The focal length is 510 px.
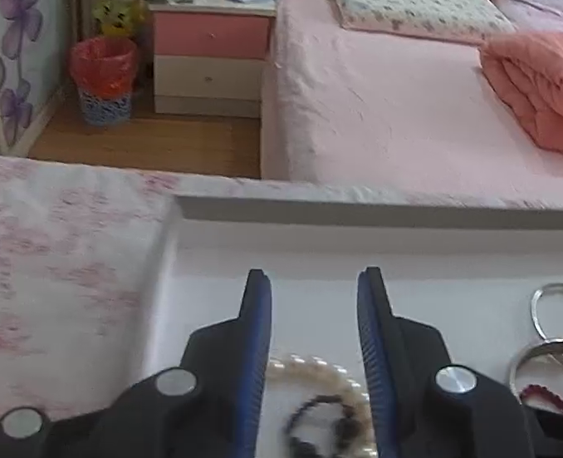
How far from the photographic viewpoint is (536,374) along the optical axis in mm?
223

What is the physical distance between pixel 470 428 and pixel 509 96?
1.39 meters

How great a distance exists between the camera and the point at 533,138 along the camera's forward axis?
3.674 feet

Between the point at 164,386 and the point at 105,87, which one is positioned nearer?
the point at 164,386

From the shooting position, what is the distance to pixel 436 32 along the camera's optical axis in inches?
62.74

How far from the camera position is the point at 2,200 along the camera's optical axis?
295mm

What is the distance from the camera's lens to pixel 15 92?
1524mm

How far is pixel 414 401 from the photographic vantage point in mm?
79

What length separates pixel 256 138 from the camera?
184.7 centimetres

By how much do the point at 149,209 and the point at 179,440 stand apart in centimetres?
24.5

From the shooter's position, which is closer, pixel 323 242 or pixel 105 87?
pixel 323 242

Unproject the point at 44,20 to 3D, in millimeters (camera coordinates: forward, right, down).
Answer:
(1648, -904, -746)

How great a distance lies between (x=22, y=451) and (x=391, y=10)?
5.698ft

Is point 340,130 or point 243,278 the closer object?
point 243,278

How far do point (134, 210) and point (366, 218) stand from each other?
139mm

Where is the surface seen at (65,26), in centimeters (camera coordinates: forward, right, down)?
(186.9, -91.7, -81.1)

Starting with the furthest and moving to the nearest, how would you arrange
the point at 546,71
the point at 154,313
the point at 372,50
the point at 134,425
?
the point at 372,50, the point at 546,71, the point at 154,313, the point at 134,425

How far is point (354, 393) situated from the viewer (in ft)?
0.67

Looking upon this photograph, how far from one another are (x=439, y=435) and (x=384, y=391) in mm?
14

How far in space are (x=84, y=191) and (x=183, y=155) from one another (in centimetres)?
144.2

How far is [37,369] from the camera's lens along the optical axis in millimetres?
206

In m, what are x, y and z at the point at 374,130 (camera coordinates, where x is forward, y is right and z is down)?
(1.080, 0.202, -0.213)

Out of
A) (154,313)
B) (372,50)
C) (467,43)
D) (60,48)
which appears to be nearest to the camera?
(154,313)
